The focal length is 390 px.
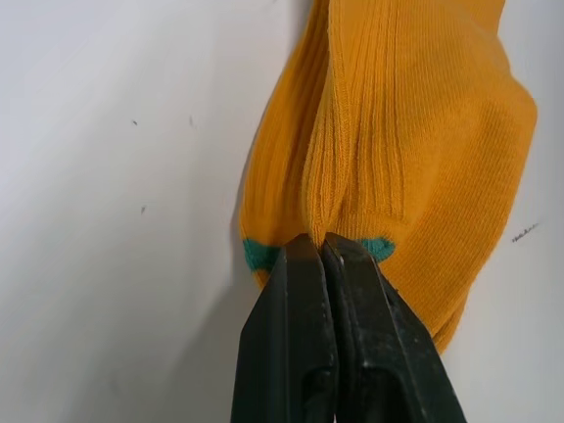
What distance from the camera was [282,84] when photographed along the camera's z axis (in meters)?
0.126

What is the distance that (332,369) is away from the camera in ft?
0.187

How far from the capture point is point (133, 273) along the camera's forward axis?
0.105 m

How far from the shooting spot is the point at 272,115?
120mm

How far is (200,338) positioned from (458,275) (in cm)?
7.2

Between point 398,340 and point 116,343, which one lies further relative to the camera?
point 116,343

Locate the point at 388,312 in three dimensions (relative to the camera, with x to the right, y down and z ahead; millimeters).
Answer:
(18, 17, 66)

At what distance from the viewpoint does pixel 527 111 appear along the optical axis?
0.120 metres

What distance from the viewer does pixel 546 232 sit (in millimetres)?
142

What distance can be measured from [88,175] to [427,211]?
98 mm

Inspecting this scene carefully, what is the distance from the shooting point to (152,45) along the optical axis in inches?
5.14

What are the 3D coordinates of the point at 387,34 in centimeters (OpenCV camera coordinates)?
(3.4, -5.8, 12.5)

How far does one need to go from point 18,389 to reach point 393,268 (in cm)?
9.7

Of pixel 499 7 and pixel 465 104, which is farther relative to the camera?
pixel 499 7

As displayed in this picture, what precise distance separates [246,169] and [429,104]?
0.189 feet

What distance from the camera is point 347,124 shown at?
106 millimetres

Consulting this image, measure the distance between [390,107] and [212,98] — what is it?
0.187 ft

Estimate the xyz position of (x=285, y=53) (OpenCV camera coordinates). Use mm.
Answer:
(1, -58, 143)

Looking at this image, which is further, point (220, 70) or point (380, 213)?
point (220, 70)

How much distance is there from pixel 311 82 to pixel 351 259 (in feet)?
0.219

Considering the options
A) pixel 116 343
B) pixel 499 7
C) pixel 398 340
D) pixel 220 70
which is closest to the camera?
pixel 398 340

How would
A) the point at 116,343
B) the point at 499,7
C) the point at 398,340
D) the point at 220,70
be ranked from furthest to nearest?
the point at 499,7 → the point at 220,70 → the point at 116,343 → the point at 398,340

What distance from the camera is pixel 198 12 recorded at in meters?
0.140
